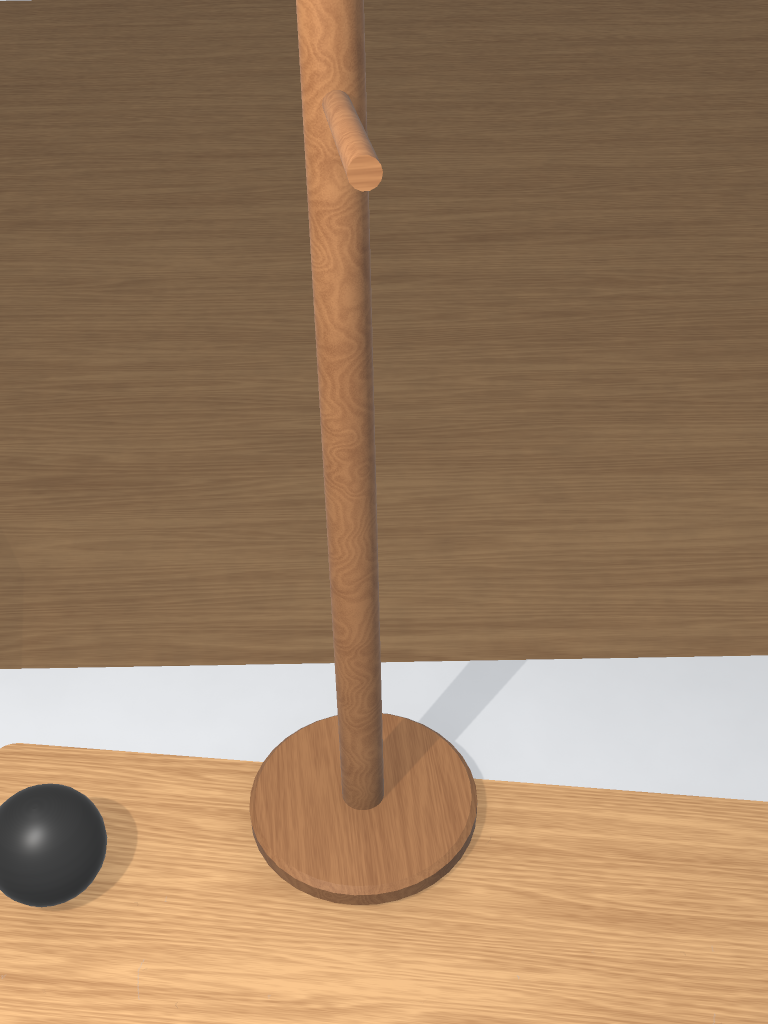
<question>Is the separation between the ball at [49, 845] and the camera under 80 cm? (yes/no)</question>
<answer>Yes</answer>
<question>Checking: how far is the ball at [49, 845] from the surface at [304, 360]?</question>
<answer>202 cm</answer>
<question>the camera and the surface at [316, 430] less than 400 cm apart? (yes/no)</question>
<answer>Yes</answer>
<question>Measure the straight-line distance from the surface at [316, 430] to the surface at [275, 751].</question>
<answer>170 cm</answer>
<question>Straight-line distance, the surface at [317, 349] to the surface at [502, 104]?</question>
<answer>340 cm</answer>
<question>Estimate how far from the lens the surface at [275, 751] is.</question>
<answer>65 cm</answer>
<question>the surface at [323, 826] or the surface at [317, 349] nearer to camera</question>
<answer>The surface at [317, 349]</answer>
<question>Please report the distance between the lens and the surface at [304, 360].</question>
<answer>253 cm</answer>
